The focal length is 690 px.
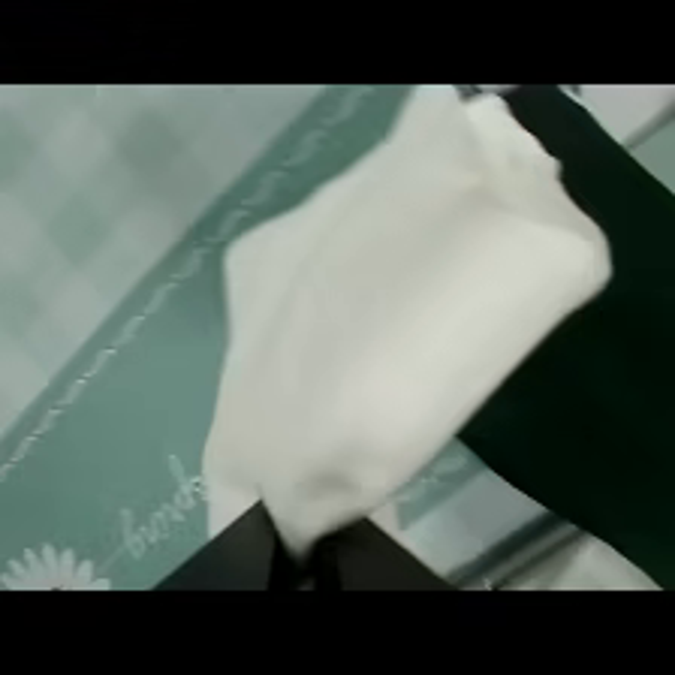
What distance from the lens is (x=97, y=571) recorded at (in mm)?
597

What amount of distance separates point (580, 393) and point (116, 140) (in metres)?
0.364

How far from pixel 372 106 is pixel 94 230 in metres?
0.224

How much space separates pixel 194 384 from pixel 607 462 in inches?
11.58

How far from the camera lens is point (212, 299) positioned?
1.666ft

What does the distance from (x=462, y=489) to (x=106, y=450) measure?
0.281 metres

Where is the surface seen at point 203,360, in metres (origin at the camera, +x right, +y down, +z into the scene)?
(-0.068, -0.011, 0.521)

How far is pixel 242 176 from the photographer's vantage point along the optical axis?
478mm

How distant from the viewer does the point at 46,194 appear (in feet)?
1.723

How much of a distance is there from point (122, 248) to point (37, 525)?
255mm

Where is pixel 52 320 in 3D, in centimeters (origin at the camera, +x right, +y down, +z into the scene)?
(-19.1, -4.3, 54.8)

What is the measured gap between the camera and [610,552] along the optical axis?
47.6cm

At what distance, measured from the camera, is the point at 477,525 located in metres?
0.501

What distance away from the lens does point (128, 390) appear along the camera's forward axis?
21.33 inches

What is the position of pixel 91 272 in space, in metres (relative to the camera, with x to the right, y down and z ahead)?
(-0.154, -0.079, 0.530)

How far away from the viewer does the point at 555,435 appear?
45.2cm

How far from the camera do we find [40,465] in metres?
0.579

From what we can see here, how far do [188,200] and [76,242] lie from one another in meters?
0.099
